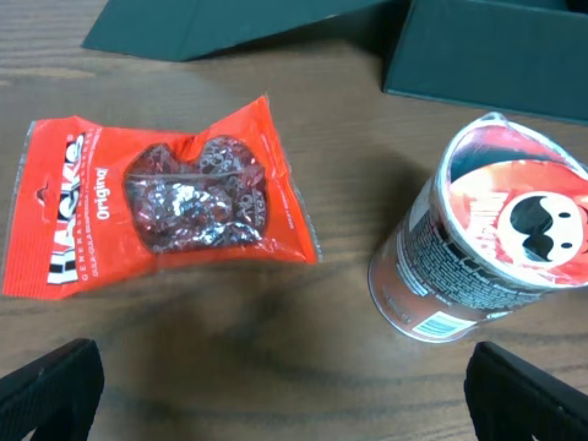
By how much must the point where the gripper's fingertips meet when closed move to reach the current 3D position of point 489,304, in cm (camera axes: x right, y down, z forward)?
(8.2, 0.0, 6.5)

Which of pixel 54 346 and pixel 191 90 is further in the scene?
pixel 191 90

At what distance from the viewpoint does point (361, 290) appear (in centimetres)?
23.2

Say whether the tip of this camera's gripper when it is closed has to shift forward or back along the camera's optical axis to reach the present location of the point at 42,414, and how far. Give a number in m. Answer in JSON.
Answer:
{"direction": "back", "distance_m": 0.022}

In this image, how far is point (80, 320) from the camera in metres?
0.21

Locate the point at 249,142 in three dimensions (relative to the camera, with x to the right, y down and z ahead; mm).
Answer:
(-27, -46, 237)

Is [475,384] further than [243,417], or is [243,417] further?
[243,417]

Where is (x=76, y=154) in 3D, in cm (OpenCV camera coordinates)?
(-12.7, -3.8, 22.7)

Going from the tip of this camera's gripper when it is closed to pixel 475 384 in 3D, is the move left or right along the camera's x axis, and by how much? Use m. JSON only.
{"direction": "right", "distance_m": 0.046}

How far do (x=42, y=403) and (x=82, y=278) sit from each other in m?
0.15

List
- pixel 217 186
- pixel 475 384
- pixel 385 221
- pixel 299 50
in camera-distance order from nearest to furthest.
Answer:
pixel 475 384, pixel 217 186, pixel 385 221, pixel 299 50

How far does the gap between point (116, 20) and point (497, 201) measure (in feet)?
1.06

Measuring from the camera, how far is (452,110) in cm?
30.9

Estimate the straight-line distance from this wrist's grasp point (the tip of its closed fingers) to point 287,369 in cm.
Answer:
12.1

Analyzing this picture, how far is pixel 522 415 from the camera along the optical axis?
7.5cm

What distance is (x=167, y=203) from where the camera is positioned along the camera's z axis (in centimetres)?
21.0

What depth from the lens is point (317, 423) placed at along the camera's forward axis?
19.7 cm

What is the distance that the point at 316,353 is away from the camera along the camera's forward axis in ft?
0.70

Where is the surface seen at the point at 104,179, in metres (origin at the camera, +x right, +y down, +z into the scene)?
(-0.101, -0.022, 0.209)

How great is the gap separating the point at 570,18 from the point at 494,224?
180mm

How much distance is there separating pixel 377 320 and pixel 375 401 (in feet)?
0.14

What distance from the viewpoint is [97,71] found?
297 millimetres

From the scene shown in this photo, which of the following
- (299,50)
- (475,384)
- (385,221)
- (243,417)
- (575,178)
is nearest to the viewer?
(475,384)

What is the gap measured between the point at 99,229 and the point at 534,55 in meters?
0.30

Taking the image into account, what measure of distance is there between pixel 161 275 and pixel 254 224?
63 millimetres

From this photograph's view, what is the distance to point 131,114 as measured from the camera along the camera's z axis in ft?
0.92

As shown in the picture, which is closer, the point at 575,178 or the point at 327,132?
the point at 575,178
